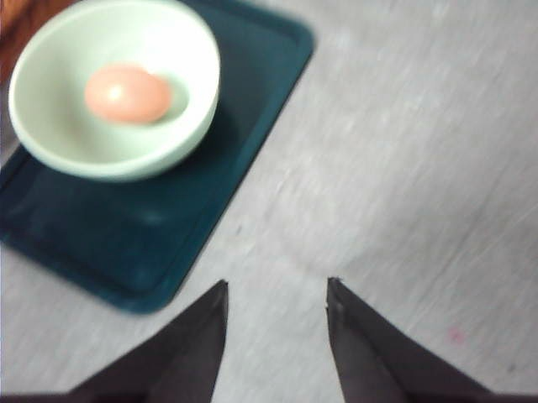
Input: Would the robot find the pale pinkish egg too wide for its fingers, which open to 2 cm? Return a boolean.
Output: True
Input: On screen, must the pale pinkish egg move down or up to reach the tray at (126, 241)?
Output: Down.
